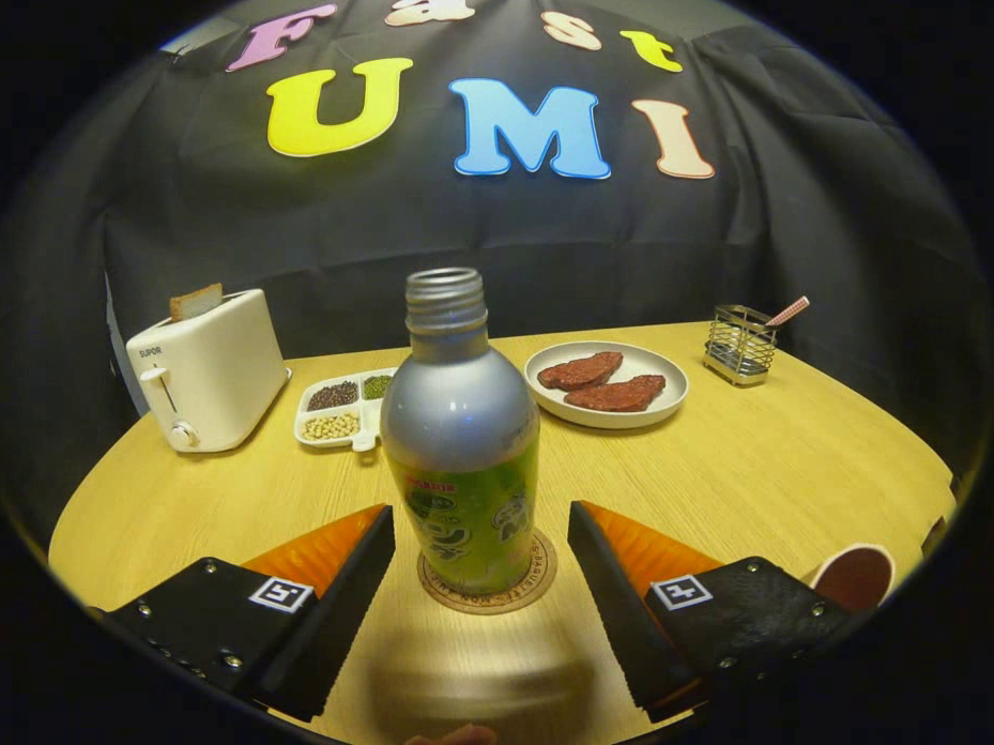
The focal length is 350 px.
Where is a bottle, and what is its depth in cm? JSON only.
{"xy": [462, 444], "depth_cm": 10.6}
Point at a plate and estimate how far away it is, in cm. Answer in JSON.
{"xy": [600, 419], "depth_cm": 31.8}
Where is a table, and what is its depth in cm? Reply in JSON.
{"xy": [751, 476], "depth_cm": 23.8}
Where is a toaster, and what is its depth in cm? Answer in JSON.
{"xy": [209, 367], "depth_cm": 26.3}
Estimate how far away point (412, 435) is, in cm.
10.8
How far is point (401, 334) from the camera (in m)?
0.647
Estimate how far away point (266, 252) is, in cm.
52.7
